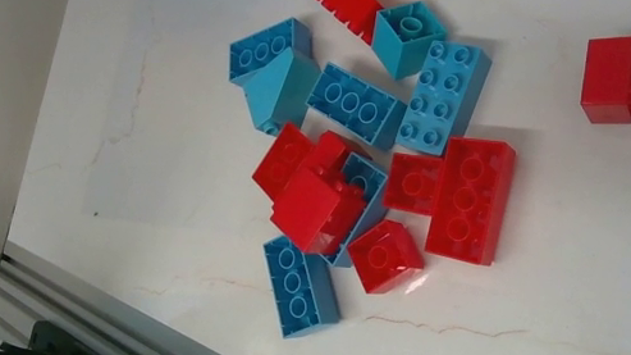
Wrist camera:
The physical length of the light blue plastic brick at (x=456, y=68) comes to roughly 6.3 cm.
The physical width of the light blue plastic brick at (x=456, y=68) comes out to 3.5 cm.
The image puts the light blue plastic brick at (x=456, y=68) at a depth of 28.1 cm.
